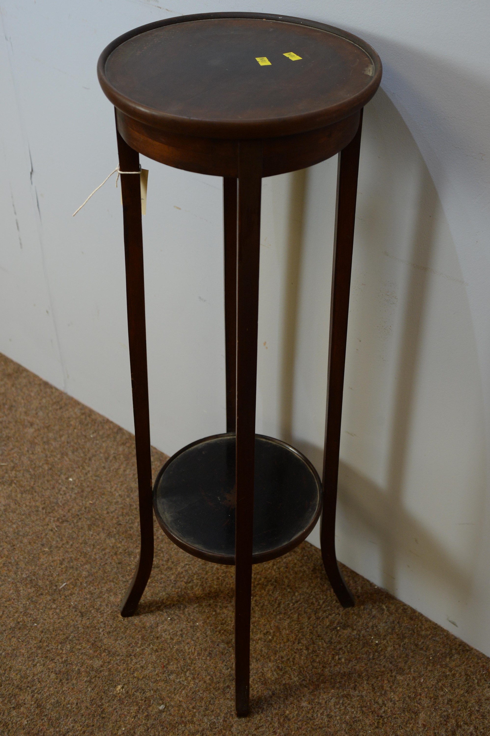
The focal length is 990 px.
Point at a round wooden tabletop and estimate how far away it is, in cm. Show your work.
Position in the image: (239, 75)
Edges: (98, 73), (379, 75)
Span in the image = √((379 - 98)² + (75 - 73)²) = 281 px
Physical span ≈ 31.7 cm
Depth = focal length × physical span / span in the image = 990 × 31.7 / 281 = 111.7 cm
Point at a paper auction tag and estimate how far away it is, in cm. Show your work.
Position in the image: (143, 189)
Edges: (143, 168), (143, 214)
Span in the image = 214 - 168 = 46 px
Physical span ≈ 5.6 cm
Depth = focal length × physical span / span in the image = 990 × 5.6 / 46 = 120.5 cm
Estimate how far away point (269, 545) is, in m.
1.331
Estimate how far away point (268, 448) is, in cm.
153.1
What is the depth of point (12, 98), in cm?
162.4
